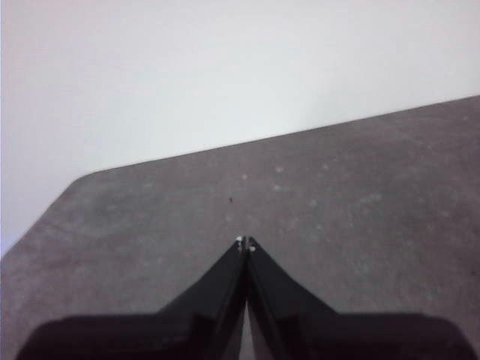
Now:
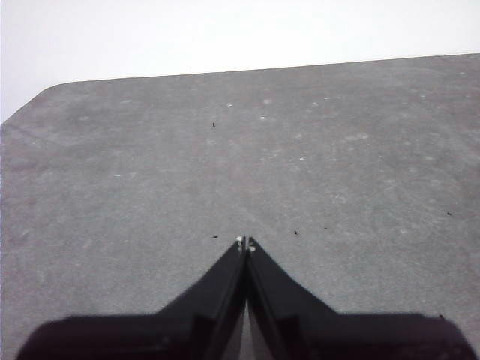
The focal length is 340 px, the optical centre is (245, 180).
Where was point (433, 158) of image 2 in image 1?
[449, 213]
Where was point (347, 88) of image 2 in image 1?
[354, 148]
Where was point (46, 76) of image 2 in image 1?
[75, 169]
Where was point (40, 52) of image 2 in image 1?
[69, 148]
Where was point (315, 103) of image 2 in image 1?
[325, 167]
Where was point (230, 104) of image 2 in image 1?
[245, 177]
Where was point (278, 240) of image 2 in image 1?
hidden
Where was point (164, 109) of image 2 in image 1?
[184, 188]
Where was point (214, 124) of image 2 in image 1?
[231, 200]
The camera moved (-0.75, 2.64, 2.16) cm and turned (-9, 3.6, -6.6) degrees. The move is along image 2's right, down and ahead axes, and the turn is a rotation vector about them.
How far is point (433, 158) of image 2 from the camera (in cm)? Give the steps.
Same point in image 1: (449, 213)
Lens distortion: small
With the camera's turn undone = (449, 213) rotated by (9, -3.6, 6.6) degrees = (418, 180)
Disparity in y = 180 - 158 = 22 px
Pixels from centre = 180 - 180 = 0 px
Depth = (focal length * move down - pixels from centre * move ahead) / disparity = (340 * 2.64 - 0 * 2.16) / 22 = (897.6 - 0) / 22 = 897.6 / 22 = 40.8 cm
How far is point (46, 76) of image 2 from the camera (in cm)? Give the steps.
Same point in image 1: (75, 169)
Lens distortion: small
With the camera's turn undone = (75, 169) rotated by (9, -3.6, 6.6) degrees = (49, 91)
Disparity in y = 91 - 76 = 15 px
Pixels from centre = 91 - 180 = -89 px
Depth = (focal length * move down - pixels from centre * move ahead) / disparity = (340 * 2.64 - (-89) * 2.16) / 15 = (897.6 - (-192.24)) / 15 = 1089.84 / 15 = 72.7 cm
